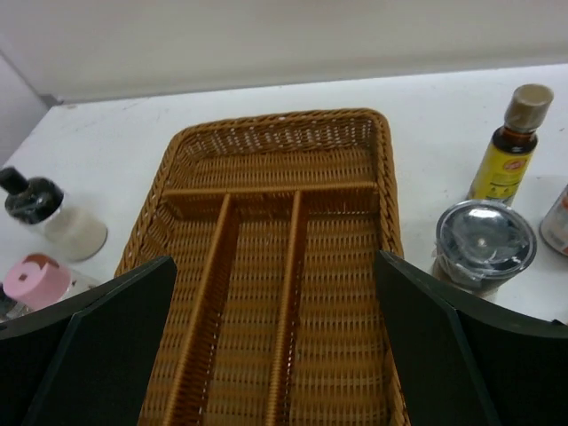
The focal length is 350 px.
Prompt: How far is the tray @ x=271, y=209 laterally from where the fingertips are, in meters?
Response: left by 0.011m

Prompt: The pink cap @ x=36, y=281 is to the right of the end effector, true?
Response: nope

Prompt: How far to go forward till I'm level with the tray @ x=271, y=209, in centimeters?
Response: about 19.6cm

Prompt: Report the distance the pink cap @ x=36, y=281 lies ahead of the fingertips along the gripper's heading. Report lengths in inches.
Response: about 3.3in

